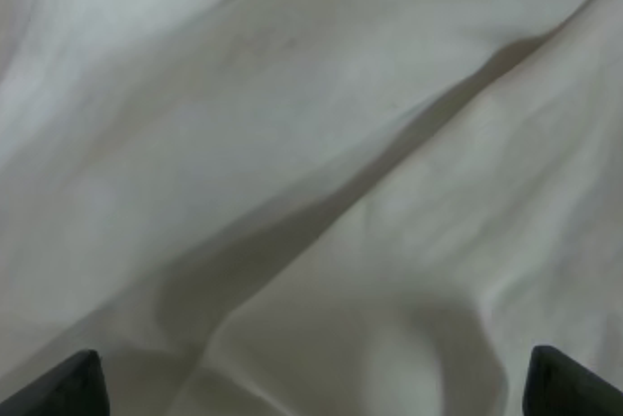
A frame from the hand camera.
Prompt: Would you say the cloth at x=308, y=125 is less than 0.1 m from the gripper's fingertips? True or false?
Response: True.

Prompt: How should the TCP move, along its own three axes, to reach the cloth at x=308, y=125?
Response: Left: 0.002 m, up: 0.027 m, forward: 0.045 m.

